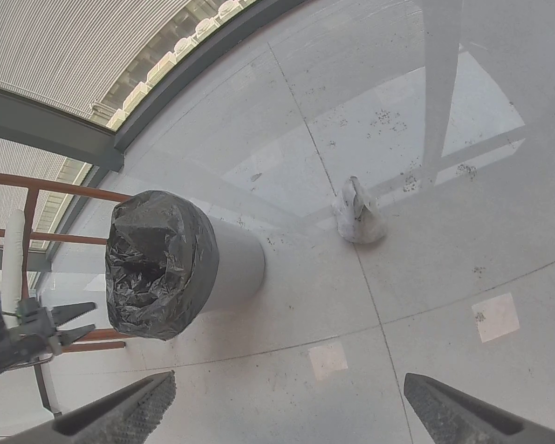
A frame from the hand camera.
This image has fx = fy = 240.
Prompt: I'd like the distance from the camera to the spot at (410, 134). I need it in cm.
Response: About 43.2 centimetres from the camera.

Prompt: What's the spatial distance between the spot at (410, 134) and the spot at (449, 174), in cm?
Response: It's about 11.0 centimetres.

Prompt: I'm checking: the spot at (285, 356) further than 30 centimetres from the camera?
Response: yes

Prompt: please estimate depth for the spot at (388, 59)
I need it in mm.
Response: The spot at (388, 59) sits about 487 millimetres away.

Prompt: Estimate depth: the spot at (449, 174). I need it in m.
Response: Roughly 0.381 metres.

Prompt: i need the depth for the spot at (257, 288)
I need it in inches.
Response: The spot at (257, 288) sits about 20.7 inches away.

